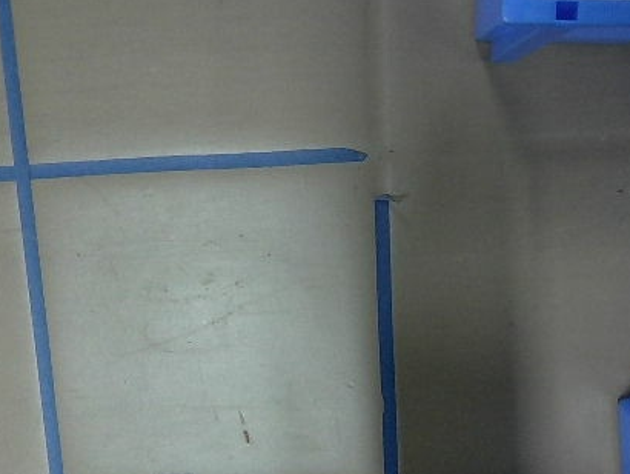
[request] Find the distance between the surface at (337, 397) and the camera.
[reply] 19.4 inches
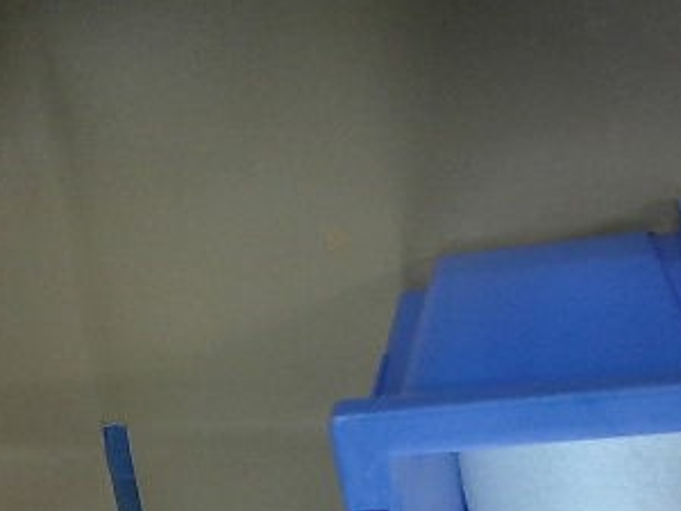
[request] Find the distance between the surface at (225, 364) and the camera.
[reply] 14.9 inches
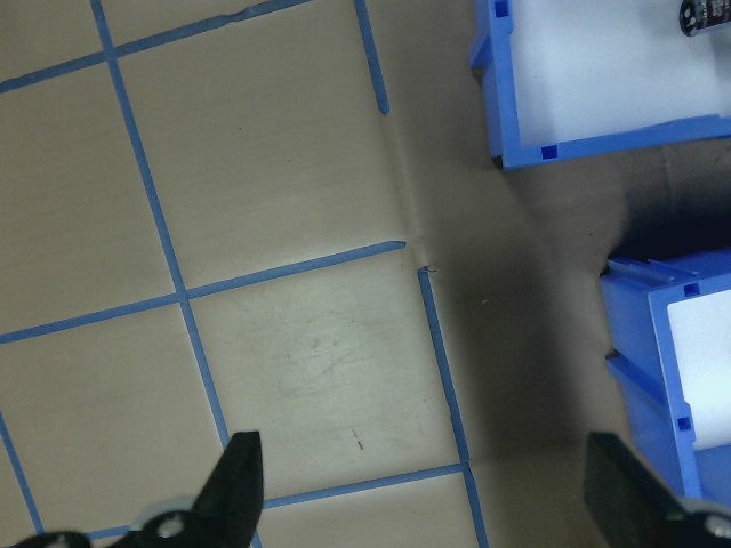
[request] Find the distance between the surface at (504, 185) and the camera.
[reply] 19.4 inches
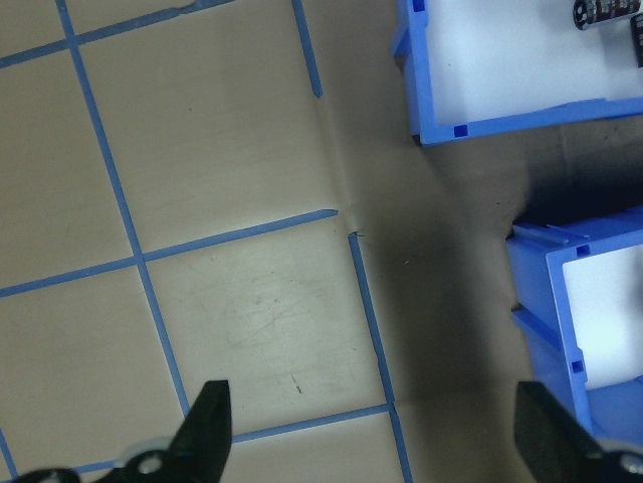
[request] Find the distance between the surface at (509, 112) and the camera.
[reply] 18.2 inches
